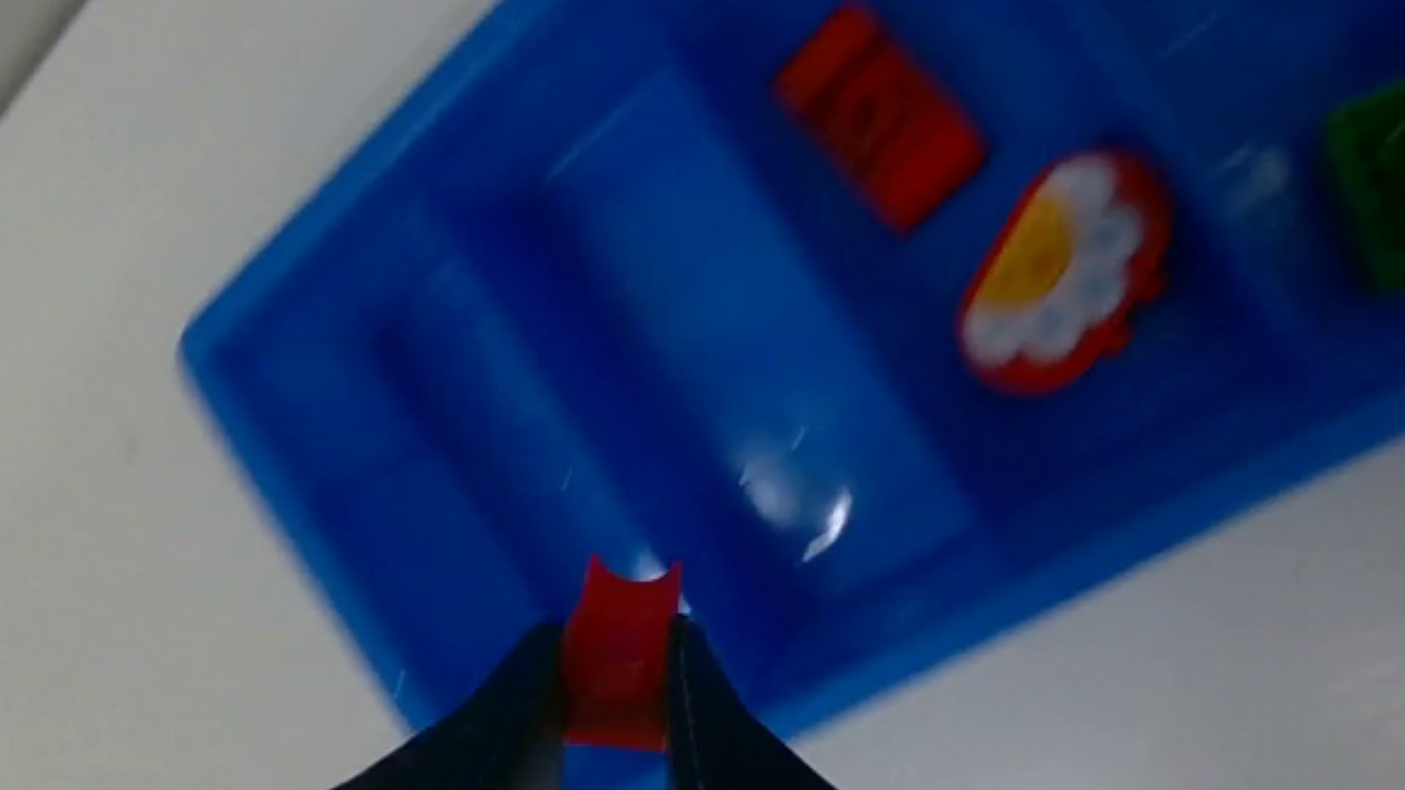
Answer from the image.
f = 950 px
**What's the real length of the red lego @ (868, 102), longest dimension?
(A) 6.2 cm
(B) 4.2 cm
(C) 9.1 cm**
A

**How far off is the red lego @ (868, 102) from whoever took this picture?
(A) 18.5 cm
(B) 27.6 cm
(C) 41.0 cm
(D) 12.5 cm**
B

